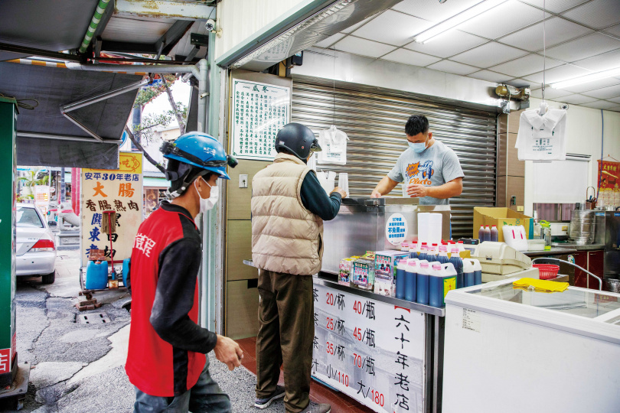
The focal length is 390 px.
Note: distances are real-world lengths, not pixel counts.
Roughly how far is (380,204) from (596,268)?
210 inches

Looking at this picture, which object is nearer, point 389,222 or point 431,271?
point 431,271

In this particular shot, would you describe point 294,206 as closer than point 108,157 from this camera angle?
Yes

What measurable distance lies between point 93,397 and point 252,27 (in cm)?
321

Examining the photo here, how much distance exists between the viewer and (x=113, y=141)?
7676 mm

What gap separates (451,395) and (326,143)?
3289 mm

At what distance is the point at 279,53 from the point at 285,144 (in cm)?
116

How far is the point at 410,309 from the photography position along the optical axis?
7.57ft

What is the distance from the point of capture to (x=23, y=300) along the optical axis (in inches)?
242

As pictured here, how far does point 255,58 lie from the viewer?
11.8 ft

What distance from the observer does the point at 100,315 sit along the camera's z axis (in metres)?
5.37

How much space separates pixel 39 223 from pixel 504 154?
28.1ft

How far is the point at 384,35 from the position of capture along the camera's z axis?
4.85m

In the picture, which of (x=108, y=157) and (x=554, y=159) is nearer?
(x=554, y=159)

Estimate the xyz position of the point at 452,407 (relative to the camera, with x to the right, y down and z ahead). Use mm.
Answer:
(733, 1032, 2000)

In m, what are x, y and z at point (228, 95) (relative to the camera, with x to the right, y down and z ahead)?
(-0.84, -1.13, 4.00)

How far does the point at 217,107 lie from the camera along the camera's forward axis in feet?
13.0

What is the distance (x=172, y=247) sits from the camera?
4.43ft

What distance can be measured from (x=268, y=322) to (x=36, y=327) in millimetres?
3749

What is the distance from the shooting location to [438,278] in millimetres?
2133

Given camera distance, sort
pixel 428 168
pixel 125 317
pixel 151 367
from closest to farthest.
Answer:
pixel 151 367 → pixel 428 168 → pixel 125 317

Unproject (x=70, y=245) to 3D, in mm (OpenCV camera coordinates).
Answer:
(-9648, 1554, 15664)

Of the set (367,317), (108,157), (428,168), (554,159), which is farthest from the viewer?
(108,157)
